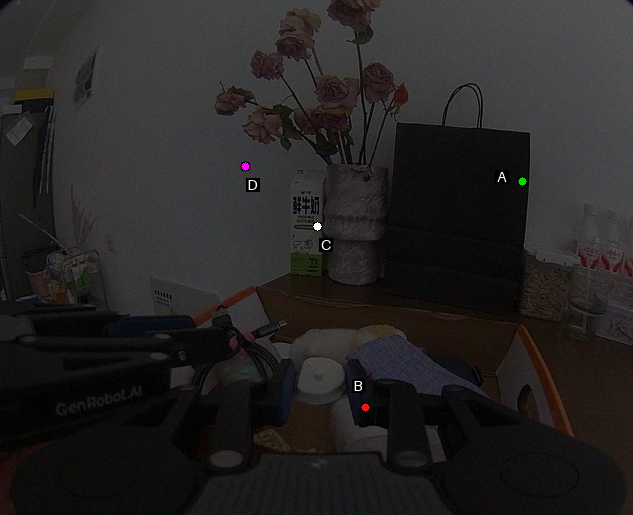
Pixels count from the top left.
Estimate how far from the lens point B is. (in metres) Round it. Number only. 0.09
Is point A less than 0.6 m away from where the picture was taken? yes
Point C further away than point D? no
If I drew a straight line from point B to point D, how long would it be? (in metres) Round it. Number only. 0.85
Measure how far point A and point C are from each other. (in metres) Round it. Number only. 0.42
